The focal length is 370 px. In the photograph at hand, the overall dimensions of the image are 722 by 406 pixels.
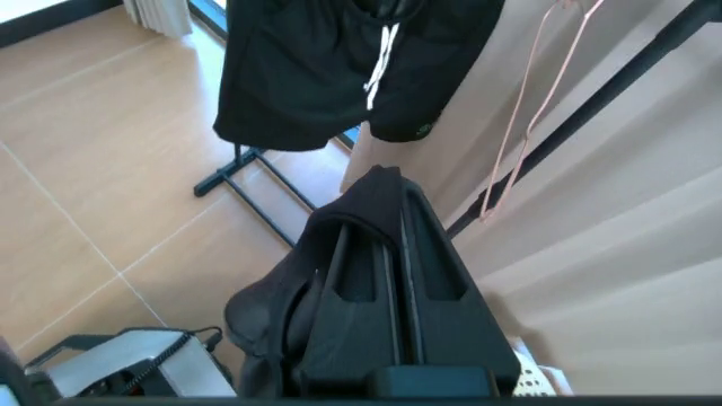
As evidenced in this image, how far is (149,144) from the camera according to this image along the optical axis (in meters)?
1.441

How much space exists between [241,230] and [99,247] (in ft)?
1.543

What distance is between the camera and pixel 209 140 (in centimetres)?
151.2

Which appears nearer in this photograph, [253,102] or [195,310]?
[253,102]

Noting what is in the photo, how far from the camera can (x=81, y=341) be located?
1079mm

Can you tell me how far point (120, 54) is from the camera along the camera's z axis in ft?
5.265

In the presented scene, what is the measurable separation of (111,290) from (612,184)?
1.452 m

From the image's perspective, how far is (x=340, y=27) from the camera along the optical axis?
56.0 centimetres

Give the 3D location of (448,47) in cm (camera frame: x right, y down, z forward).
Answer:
(16.1, -28.6, 66.1)

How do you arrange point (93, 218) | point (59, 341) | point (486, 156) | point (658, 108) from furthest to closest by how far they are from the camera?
1. point (93, 218)
2. point (59, 341)
3. point (486, 156)
4. point (658, 108)

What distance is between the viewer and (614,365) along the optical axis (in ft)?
3.587

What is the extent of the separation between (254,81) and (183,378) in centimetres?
75.4

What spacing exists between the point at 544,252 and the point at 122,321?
129.6 cm

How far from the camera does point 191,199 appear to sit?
1385 millimetres

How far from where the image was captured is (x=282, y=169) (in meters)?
1.523

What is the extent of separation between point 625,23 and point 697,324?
687 millimetres

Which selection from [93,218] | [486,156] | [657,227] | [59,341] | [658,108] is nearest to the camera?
[658,108]

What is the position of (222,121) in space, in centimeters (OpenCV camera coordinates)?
(-28.0, -17.1, 74.1)

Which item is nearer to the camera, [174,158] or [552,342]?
[552,342]

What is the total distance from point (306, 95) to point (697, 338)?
102.1 centimetres

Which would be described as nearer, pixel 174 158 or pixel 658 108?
pixel 658 108

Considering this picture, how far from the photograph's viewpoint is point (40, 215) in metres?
1.233

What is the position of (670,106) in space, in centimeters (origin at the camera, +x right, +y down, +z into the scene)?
(53.9, -17.2, 62.8)
